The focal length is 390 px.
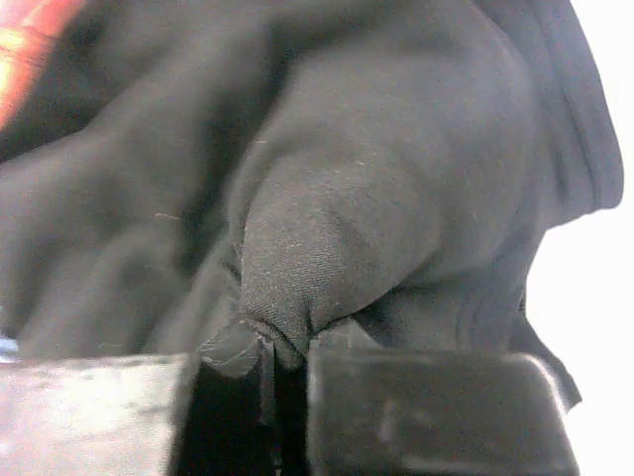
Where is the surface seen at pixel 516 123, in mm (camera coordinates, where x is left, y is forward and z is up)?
(-84, 165, 49)

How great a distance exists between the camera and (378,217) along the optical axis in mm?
119

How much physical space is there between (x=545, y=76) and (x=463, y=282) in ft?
0.35

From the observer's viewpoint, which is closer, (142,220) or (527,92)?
(527,92)

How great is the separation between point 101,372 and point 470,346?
15.7 centimetres

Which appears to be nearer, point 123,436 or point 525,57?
point 123,436

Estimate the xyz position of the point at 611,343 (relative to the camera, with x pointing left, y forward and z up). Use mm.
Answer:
(-192, 254, -69)

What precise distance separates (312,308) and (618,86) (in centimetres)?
27.8

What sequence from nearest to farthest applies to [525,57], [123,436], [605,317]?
1. [123,436]
2. [525,57]
3. [605,317]

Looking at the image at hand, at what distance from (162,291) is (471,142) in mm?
169

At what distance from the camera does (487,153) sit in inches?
6.10

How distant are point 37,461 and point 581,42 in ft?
0.77

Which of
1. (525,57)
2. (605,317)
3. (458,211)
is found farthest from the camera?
(605,317)

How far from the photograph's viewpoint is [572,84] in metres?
0.18

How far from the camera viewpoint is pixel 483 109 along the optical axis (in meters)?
0.16

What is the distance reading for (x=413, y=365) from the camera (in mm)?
33

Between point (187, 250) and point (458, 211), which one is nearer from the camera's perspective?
point (458, 211)

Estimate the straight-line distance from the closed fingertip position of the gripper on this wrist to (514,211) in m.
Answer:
0.10

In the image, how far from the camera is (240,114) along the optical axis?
0.660ft

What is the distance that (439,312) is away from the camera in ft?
0.50

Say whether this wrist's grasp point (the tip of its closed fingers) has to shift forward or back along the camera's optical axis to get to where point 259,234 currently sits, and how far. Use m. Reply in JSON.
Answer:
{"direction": "back", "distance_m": 0.036}

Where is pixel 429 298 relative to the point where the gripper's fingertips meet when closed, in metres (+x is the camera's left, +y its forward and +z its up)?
(-0.049, 0.001, -0.005)

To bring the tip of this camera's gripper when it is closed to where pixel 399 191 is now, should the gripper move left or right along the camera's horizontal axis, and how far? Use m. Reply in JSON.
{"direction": "right", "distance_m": 0.033}

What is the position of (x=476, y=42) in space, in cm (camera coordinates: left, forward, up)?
(-6.6, 16.3, 8.3)

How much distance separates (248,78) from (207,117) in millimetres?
30

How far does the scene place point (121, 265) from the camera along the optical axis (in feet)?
0.69

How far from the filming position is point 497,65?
164mm
